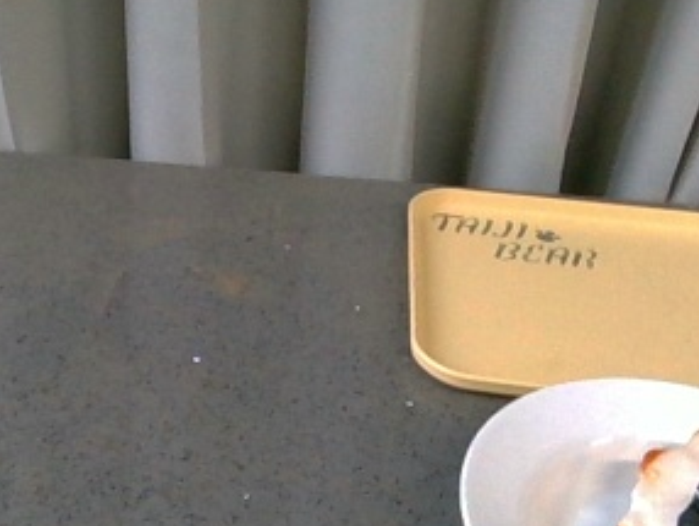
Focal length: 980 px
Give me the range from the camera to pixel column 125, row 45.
73 cm or so.
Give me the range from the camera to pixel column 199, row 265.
62 cm or so.
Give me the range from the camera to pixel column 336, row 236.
67 cm or so.
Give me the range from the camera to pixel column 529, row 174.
74 cm or so.
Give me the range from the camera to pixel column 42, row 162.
74 cm or so.
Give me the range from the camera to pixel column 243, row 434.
48 cm or so.
